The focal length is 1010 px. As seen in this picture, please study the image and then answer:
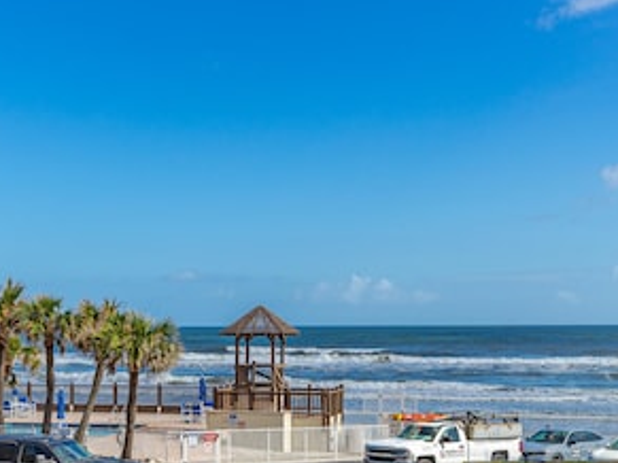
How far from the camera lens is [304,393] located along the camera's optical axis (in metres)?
37.6

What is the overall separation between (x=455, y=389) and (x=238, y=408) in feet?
105

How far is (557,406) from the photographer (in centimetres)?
5638

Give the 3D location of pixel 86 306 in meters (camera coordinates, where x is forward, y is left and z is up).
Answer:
(32.75, 6.99, -2.43)

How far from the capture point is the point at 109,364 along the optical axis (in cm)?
3275

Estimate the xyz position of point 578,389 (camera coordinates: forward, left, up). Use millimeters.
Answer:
(67259, -18524, -10853)

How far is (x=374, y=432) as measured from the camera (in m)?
34.1

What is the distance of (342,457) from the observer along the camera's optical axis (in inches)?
1324

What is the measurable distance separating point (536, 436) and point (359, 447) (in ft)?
20.9

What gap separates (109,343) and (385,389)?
40600 millimetres

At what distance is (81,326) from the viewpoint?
3198cm

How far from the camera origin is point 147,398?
64860mm

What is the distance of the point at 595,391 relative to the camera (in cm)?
6452

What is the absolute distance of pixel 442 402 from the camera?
161 ft

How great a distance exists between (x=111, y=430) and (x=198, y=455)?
753cm

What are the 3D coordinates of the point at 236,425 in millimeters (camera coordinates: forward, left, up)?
(36991, 2627, -7133)
